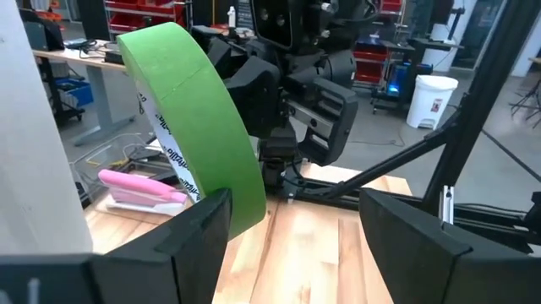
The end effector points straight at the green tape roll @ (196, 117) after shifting 0.04 m left and 0.03 m up.
